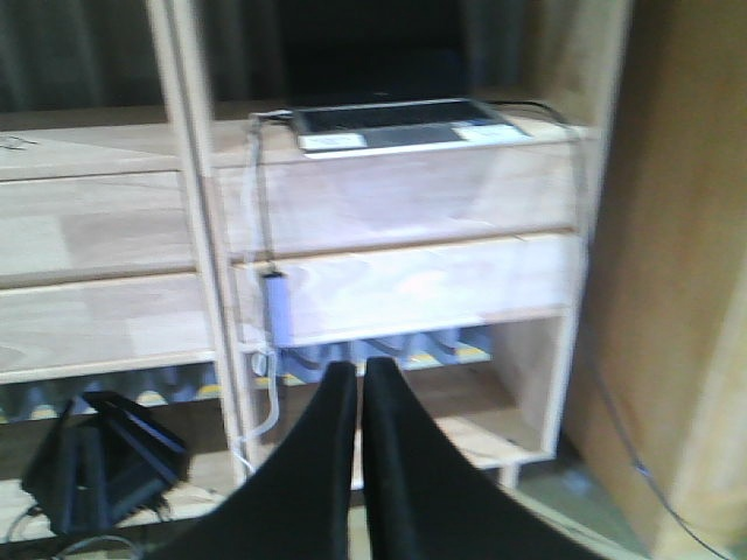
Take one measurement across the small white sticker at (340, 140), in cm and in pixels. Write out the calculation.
Real size ≈ 8.7 cm
Opposite edges: (300, 142), (364, 140)
Size in the image = √((364 - 300)² + (142 - 140)²) = 64 px
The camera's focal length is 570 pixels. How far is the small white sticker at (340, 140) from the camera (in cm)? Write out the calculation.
Distance = focal length · real size / size in the image = 570 · 8.7 / 64 = 77.5 cm
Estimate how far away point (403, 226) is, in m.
0.806
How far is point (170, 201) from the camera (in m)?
0.789
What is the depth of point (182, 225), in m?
0.810
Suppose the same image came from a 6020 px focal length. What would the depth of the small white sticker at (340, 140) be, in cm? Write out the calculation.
Distance = focal length · real size / size in the image = 6020 · 8.7 / 64 = 818.3 cm
